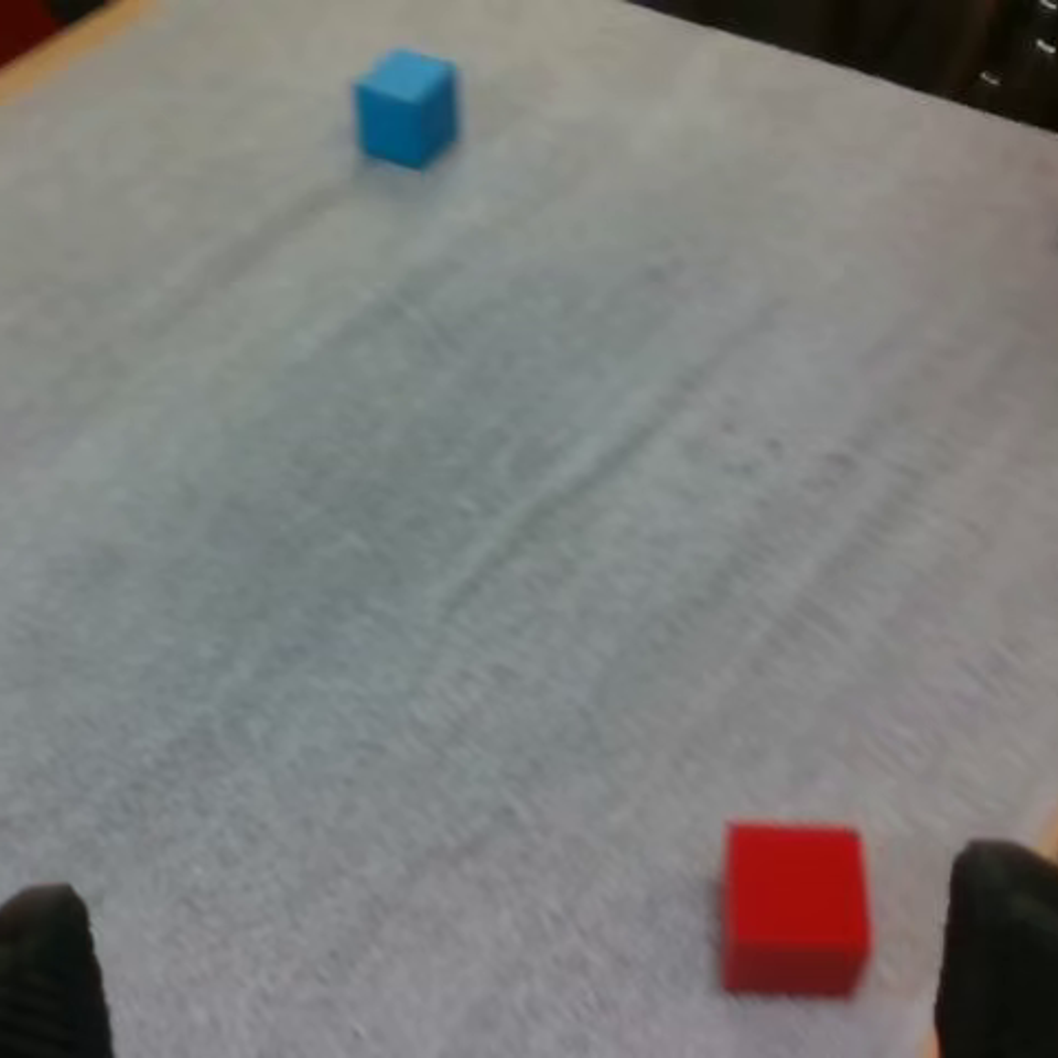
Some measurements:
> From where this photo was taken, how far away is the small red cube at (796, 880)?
15.7 inches
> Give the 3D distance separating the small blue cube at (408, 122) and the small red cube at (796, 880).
17.7 inches
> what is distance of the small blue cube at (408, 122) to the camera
27.2 inches
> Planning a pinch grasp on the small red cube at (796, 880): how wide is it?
1.6 inches
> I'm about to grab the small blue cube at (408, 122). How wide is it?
2.0 inches
